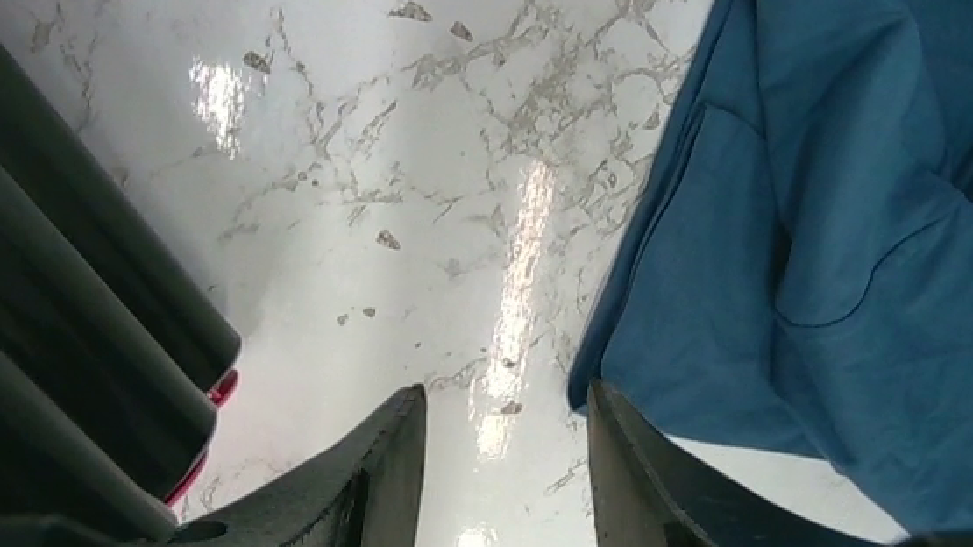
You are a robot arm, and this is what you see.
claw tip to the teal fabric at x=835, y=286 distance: 213 millimetres
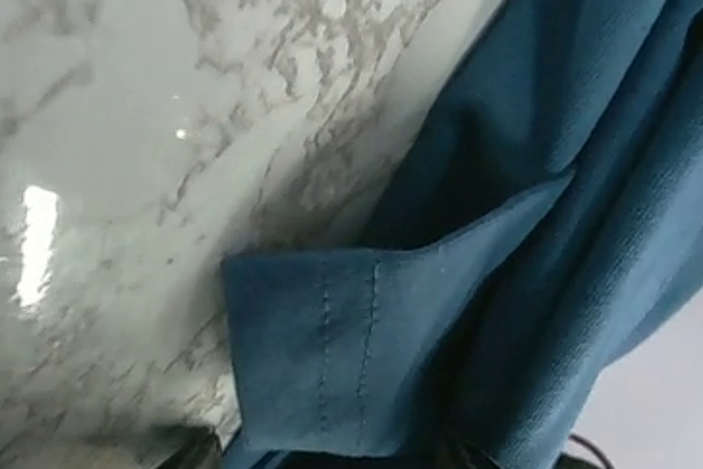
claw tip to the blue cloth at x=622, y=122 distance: 79 millimetres
